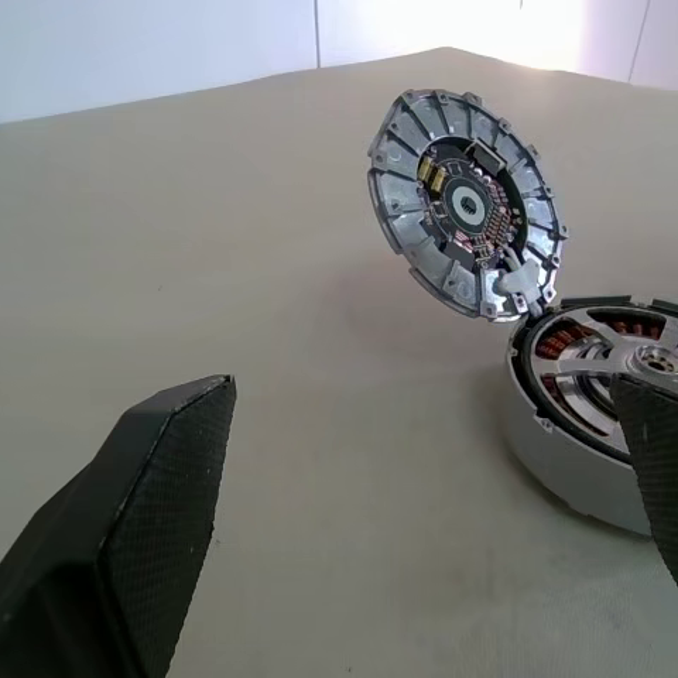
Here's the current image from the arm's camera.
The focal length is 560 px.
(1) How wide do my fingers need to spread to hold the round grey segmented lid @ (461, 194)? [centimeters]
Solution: approximately 6 cm
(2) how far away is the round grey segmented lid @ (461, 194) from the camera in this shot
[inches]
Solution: approximately 8 in
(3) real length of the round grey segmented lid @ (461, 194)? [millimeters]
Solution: approximately 87 mm
